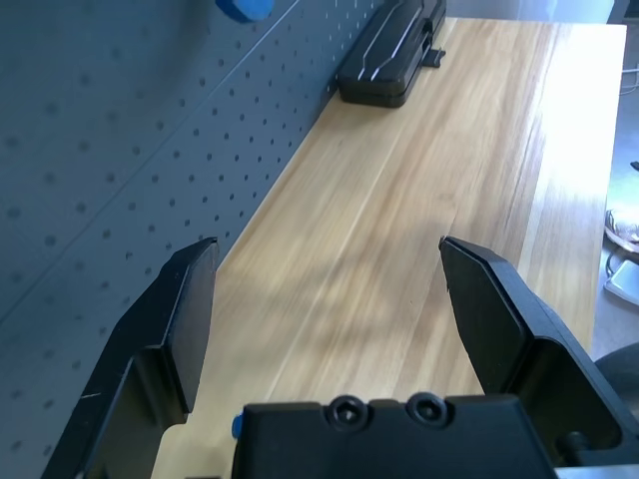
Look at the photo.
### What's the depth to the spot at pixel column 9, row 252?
187 millimeters.

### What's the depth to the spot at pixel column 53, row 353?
219 millimeters.

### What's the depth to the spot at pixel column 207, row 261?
115 millimeters.

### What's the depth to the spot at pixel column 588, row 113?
395 millimeters.

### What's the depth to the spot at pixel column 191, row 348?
94 millimeters.

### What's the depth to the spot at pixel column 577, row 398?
74 millimeters.

